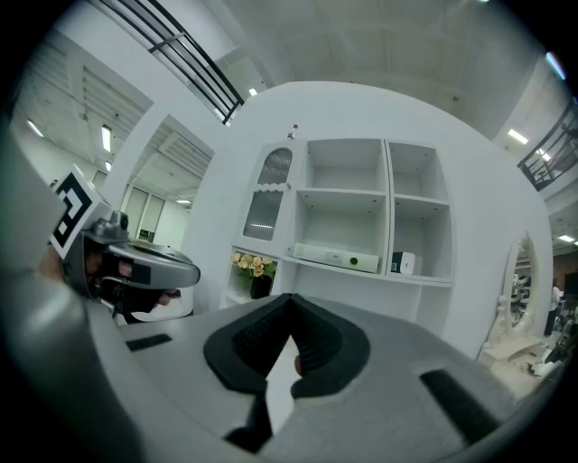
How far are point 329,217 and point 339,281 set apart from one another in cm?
35.7

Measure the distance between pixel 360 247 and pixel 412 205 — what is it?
316mm

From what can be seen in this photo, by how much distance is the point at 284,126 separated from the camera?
1104mm

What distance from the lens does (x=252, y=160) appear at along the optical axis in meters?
1.151

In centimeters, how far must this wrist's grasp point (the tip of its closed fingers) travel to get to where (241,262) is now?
50.0

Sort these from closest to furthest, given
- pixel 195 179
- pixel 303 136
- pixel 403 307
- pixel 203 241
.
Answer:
1. pixel 403 307
2. pixel 303 136
3. pixel 203 241
4. pixel 195 179

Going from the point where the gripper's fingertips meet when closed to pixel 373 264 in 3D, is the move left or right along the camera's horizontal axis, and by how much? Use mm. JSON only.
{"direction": "right", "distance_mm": 295}

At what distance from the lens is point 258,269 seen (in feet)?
1.820

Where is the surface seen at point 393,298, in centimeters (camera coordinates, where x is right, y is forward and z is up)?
(51.6, 53.9, -35.2)

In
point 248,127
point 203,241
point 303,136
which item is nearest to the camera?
point 303,136

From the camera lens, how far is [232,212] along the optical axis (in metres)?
1.091

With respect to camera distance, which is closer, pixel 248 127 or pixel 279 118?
pixel 279 118

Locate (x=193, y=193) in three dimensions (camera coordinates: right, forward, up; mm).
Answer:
(-2764, 3367, 989)

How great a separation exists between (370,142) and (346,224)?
1.469 ft

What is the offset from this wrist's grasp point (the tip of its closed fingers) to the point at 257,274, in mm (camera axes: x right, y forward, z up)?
(-130, 444, -141)

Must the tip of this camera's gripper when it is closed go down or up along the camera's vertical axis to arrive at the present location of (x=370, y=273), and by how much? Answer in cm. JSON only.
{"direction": "down", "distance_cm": 10.2}

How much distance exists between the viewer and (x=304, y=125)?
1.011m

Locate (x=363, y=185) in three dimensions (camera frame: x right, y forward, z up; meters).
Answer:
(0.430, 0.723, 0.250)

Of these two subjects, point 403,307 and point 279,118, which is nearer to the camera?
point 403,307

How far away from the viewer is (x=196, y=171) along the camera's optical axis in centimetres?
230.3

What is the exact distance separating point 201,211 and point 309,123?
1.364 meters

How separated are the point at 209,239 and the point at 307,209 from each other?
94.1 cm

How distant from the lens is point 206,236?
117.0cm

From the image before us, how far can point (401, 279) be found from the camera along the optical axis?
0.372 meters

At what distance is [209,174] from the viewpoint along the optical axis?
1445 mm

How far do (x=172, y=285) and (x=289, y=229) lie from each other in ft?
1.629

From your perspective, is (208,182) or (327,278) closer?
(327,278)
